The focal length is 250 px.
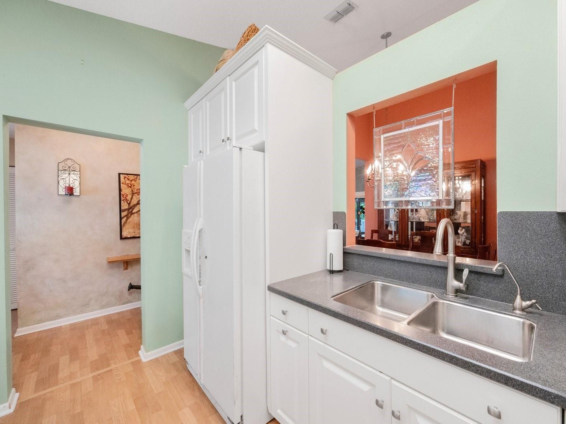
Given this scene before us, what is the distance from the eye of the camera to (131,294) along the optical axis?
3827 mm

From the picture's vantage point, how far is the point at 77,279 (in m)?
3.46

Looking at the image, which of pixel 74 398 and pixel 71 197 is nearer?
pixel 74 398

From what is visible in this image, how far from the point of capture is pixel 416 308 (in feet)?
4.73

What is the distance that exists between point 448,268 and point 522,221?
41 cm

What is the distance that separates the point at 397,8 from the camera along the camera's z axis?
2.07m

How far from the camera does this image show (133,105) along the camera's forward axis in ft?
8.24

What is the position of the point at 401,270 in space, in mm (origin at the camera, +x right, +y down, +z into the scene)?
(779, 381, 1607)

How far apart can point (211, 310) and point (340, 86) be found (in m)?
1.98

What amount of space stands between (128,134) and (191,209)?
1060mm

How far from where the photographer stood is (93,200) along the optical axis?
358cm

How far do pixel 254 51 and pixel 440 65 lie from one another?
3.91 ft

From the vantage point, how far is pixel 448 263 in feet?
4.34

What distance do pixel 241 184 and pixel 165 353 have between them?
2.13 meters

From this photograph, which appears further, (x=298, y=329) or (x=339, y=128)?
(x=339, y=128)

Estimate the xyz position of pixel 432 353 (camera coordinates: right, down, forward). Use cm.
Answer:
(53, 50, 86)

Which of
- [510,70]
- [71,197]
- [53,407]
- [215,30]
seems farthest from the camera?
[71,197]

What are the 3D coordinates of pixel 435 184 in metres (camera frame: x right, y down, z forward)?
(1.02, -0.19, 1.62)

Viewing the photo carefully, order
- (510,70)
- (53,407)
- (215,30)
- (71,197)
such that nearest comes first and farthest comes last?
1. (510,70)
2. (53,407)
3. (215,30)
4. (71,197)

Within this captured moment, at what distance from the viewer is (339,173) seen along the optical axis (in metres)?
2.04

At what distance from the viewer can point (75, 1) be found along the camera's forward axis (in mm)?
2196

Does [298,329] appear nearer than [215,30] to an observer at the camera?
Yes

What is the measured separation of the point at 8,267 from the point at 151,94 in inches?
74.2
